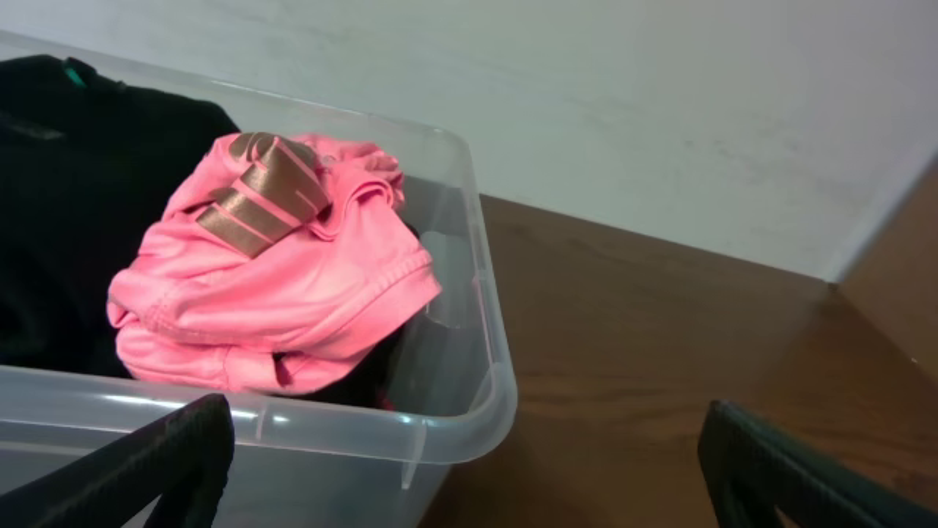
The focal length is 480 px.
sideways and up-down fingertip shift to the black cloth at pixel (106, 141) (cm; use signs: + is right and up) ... -16.6, 3.2
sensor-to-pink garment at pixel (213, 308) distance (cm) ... 16.0
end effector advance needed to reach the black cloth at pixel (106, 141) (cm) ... 14.7
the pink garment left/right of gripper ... left
